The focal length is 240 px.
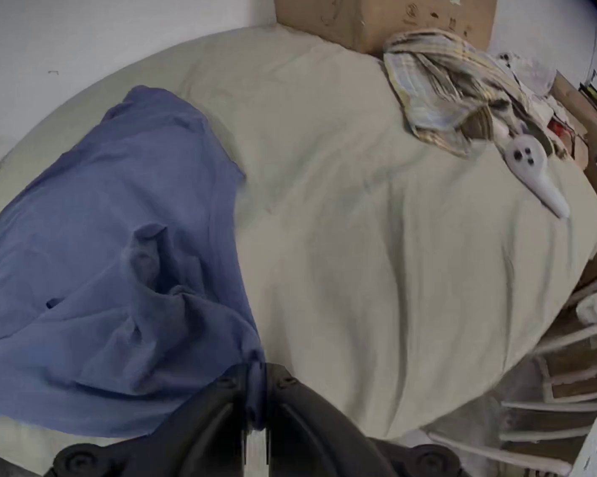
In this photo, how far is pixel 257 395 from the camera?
0.08m

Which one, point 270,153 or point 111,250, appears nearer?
point 111,250

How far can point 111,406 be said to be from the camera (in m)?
0.10

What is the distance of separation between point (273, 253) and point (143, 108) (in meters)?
0.30

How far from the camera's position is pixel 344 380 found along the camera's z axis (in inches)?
4.88

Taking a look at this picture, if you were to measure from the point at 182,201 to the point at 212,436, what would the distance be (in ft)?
0.59

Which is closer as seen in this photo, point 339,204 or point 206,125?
point 339,204

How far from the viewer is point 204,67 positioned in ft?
1.34

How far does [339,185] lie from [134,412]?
0.23m

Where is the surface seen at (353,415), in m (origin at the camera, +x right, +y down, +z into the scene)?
(0.037, 0.101, 0.113)

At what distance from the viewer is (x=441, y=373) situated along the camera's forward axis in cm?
12.5

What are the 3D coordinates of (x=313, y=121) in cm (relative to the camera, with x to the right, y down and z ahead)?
(2.1, -13.7, 26.2)

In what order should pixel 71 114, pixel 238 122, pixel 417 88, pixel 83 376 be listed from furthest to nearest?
1. pixel 71 114
2. pixel 417 88
3. pixel 238 122
4. pixel 83 376

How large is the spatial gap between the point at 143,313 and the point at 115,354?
0.124 ft

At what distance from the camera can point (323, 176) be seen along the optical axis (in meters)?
0.21

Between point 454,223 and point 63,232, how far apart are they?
381mm

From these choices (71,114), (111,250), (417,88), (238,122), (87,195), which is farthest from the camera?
(71,114)

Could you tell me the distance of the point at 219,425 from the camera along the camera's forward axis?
0.06m

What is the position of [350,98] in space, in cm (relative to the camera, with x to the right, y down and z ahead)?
(7.9, -19.7, 30.1)

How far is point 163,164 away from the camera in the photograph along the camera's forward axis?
0.21 meters

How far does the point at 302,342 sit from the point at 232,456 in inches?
3.29

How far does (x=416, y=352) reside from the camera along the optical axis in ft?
0.43

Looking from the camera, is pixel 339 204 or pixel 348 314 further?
pixel 339 204
